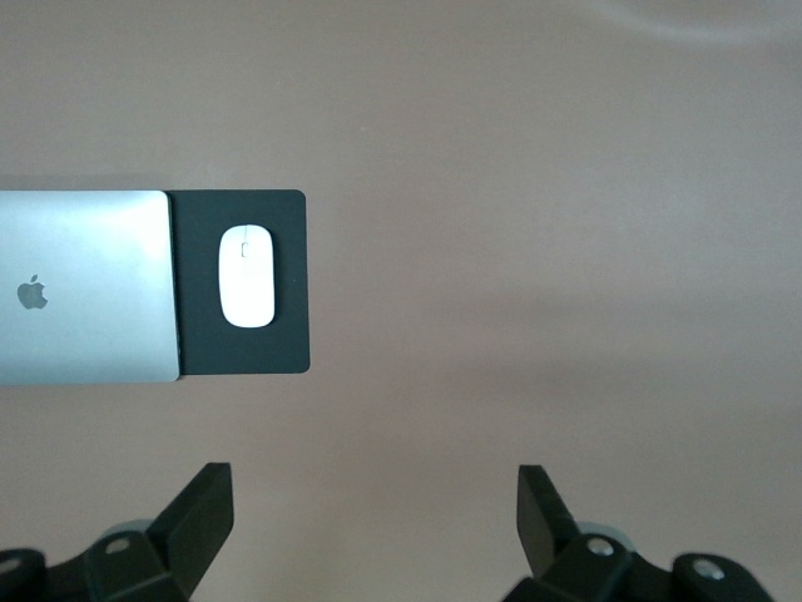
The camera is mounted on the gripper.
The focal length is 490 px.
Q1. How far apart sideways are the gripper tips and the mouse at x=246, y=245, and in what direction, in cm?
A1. left by 16.4 cm

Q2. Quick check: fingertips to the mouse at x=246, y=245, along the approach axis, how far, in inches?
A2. about 14.8 in

